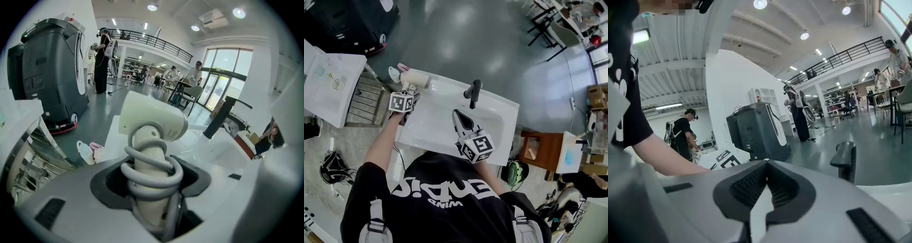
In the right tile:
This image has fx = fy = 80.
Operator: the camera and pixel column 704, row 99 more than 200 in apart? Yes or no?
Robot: No.
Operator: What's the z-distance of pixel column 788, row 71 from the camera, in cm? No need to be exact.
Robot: It's 717 cm away.
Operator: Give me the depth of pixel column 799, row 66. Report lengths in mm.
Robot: Depth: 6379 mm.
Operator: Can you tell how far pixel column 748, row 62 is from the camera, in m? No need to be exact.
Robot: Approximately 2.97 m.
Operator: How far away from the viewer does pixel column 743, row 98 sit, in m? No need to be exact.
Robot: Roughly 2.58 m.
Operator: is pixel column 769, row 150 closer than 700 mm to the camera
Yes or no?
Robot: No.
